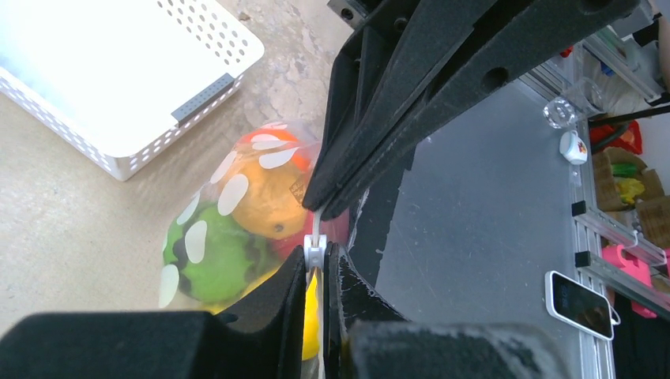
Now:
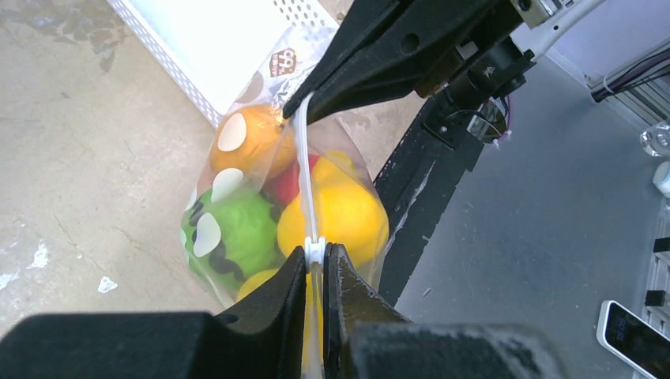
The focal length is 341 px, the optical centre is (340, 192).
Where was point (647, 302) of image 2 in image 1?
[577, 264]
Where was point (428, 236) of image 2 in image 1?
[382, 249]
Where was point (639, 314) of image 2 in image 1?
[574, 277]
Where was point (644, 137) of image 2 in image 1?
[546, 112]
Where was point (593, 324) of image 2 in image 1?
[542, 297]
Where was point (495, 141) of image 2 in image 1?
[427, 135]
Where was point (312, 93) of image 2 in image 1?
moved
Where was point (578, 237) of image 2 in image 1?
[515, 216]
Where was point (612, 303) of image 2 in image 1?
[553, 273]
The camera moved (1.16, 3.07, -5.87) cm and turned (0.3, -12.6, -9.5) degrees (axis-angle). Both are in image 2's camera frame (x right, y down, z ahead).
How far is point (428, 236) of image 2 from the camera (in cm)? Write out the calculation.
In image 1: (382, 249)
Lens distortion: small
Corrected for the turn = (382, 249) rotated by (-0.3, 12.6, 9.5) degrees = (450, 267)
Parallax in y = 267 - 236 = 31 px
Pixels from centre = 267 - 192 = 75 px
Depth = (focal length · move down - pixels from centre · move ahead) / parallax = (341 · 3.07 - 75 · (-5.87)) / 31 = (1046.87 - (-440.25)) / 31 = 1487.12 / 31 = 48.0 cm
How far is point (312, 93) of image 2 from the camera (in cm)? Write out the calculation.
In image 1: it moved, so can't triangulate
Depth by eye ≈ 17.9 cm
